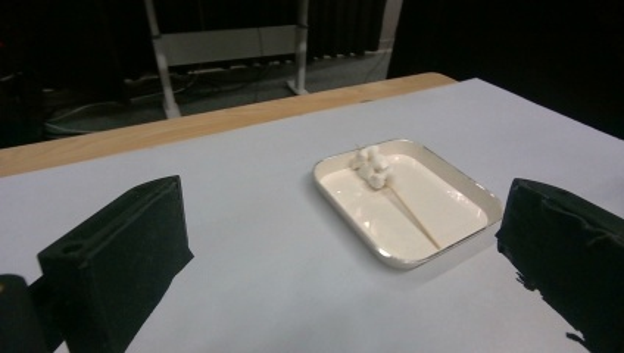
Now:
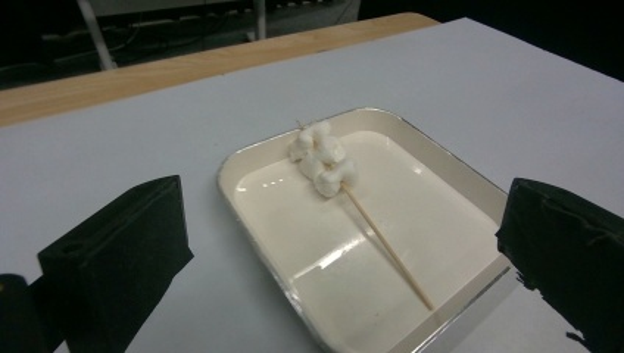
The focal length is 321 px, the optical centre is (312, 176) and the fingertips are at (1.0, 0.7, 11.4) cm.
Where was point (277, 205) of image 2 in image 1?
[346, 192]
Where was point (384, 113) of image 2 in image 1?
[412, 143]
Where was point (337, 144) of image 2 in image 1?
[383, 159]
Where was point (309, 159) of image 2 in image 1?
[365, 167]
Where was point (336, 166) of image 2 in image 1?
[382, 171]
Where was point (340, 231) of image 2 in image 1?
[385, 208]
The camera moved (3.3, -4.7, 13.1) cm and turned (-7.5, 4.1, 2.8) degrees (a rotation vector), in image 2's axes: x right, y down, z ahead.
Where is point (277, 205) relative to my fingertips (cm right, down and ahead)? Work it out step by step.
Match in image 1: (346, 192)
Lens distortion: small
With the camera's turn undone = (346, 192) rotated by (7.5, -4.1, -2.8) degrees = (323, 149)
Shift in y = 149 − 205 = -56 px
Pixels from centre = 149 − 176 = -27 px
Depth = (focal length × move down − pixels from centre × move ahead) / shift = (321 × (-4.7) − (-27) × 13.1) / (-56) = (-1508.7 − (-353.7)) / (-56) = -1155 / (-56) = 20.6 cm
Right of the camera = (x − centre x) × depth / focal length = (277 − 312) × 20.6 / 321 = -2.2 cm
Down from the camera = (y − centre y) × depth / focal length = (205 − 176) × 20.6 / 321 = 1.9 cm
Offset = (right, down, depth) − fingertips = (-2.2, 1.9, 20.6) − (1.0, 0.7, 11.4) = (-3.2, 1.2, 9.2) cm
Between the fingers? no
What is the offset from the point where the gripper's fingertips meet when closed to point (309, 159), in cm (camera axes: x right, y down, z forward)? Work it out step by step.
Match in image 1: (365, 167)
Lens distortion: small
With the camera's turn undone = (365, 167) rotated by (7.5, -4.1, -2.8) degrees = (341, 123)
Shift in y = 123 − 159 = -36 px
Pixels from centre = 123 − 176 = -53 px
Depth = (focal length × move down − pixels from centre × move ahead) / shift = (321 × (-4.7) − (-53) × 13.1) / (-36) = (-1508.7 − (-694.3)) / (-36) = -814.4 / (-36) = 22.6 cm
Right of the camera = (x − centre x) × depth / focal length = (309 − 312) × 22.6 / 321 = -0.2 cm
Down from the camera = (y − centre y) × depth / focal length = (159 − 176) × 22.6 / 321 = -1.2 cm
Offset = (right, down, depth) − fingertips = (-0.2, -1.2, 22.6) − (1.0, 0.7, 11.4) = (-1.2, -1.9, 11.2) cm
Between the fingers? no
